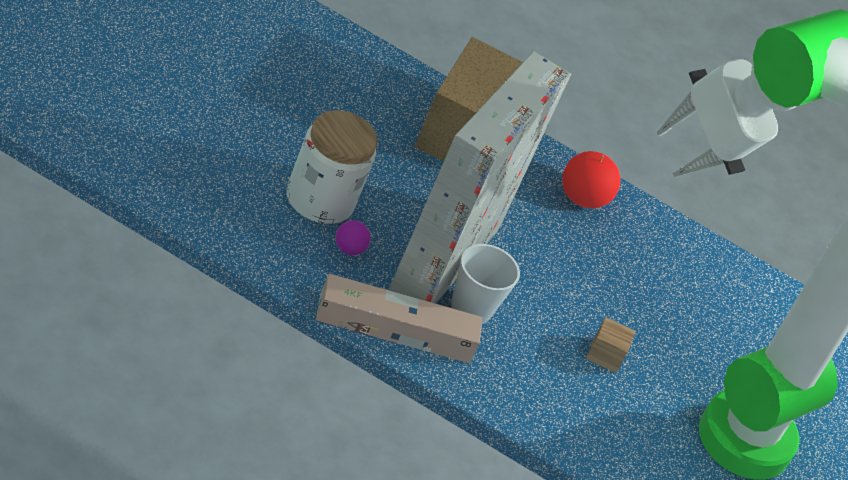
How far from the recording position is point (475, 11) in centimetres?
460.0

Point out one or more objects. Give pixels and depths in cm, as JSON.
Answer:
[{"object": "box", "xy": [480, 178], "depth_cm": 277.9}, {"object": "cup", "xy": [484, 280], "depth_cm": 297.9}]

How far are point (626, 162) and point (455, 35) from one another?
1.326 ft

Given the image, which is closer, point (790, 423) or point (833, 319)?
point (833, 319)

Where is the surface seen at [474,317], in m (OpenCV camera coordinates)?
(0.060, 0.093, 2.915)

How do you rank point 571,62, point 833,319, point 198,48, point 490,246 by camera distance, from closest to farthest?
point 833,319 → point 490,246 → point 198,48 → point 571,62

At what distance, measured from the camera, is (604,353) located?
2.962 metres

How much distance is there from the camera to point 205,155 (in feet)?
9.918

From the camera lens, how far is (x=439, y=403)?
2870 millimetres

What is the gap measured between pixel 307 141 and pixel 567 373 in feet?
1.383

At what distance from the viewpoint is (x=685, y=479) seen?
113.81 inches

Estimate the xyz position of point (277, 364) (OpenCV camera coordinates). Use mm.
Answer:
(-231, 196, 3844)

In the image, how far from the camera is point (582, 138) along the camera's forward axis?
4441 millimetres

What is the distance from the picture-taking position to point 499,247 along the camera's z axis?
3.068 metres

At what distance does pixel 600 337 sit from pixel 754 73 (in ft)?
1.367

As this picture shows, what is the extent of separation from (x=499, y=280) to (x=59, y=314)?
1047 millimetres

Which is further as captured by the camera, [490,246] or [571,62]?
[571,62]

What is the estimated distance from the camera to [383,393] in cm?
386.9
